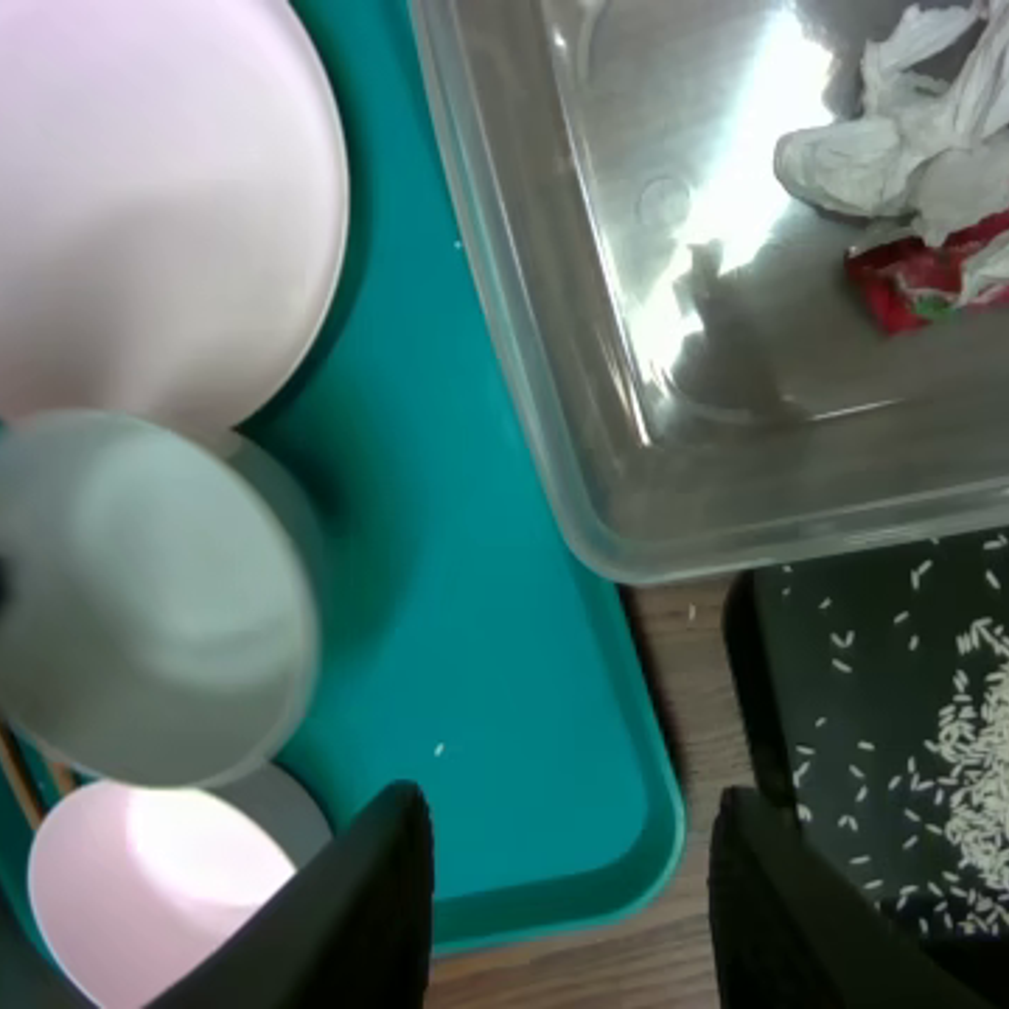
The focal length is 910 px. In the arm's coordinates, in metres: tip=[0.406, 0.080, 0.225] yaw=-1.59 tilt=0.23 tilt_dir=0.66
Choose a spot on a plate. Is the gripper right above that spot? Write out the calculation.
Plate: pixel (99, 163)
Spot straight below the gripper: (667, 446)
Gap right in the image ≈ -0.202 m
Gap up in the image ≈ 0.094 m
Image right, in the arm's axes = (cos(yaw), sin(yaw)) = (cos(-1.59), sin(-1.59)) = (-0.019, -1.000)
Image up, in the arm's axes = (-sin(yaw), cos(yaw)) = (1.000, -0.019)
Move = gap right × image right + gap up × image up = -0.202 × (-0.019, -1.000) + 0.094 × (1.000, -0.019) = (0.098, 0.200) m
New position = tip + move = (0.406, 0.080) + (0.098, 0.200) = (0.504, 0.280) m
Length of the move = √(0.098² + 0.200²) = 0.223 m
Lined up (within 0.02 m)? 0.223 ≥ 0.02, so no
